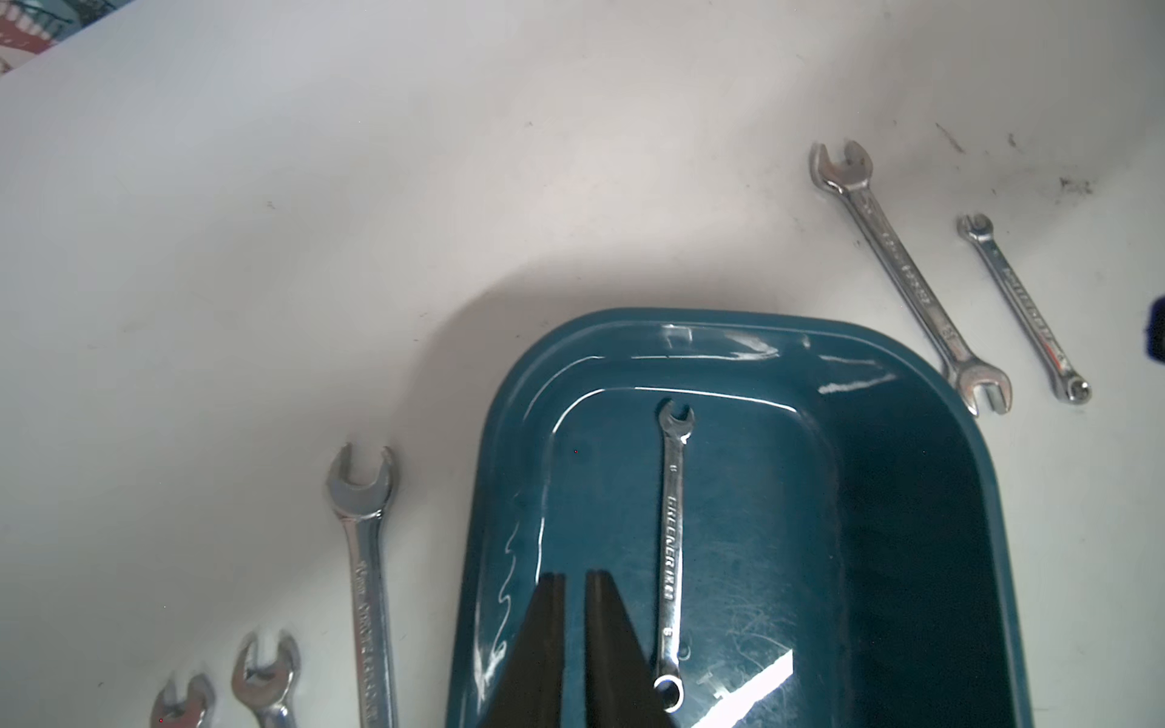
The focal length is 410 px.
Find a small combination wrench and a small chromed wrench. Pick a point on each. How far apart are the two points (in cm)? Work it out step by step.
Small combination wrench: pixel (261, 686), depth ≈ 17.8 cm
Small chromed wrench: pixel (358, 502), depth ≈ 19.2 cm
Offset across the image ≈ 7.9 cm
Depth offset = 19.2 - 17.8 = 1.4 cm
Total distance = √(offset across the image² + depth offset²) = √(7.9² + 1.4²) = 8.0 cm
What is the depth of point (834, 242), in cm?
21.6
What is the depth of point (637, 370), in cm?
18.8
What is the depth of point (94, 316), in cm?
21.2
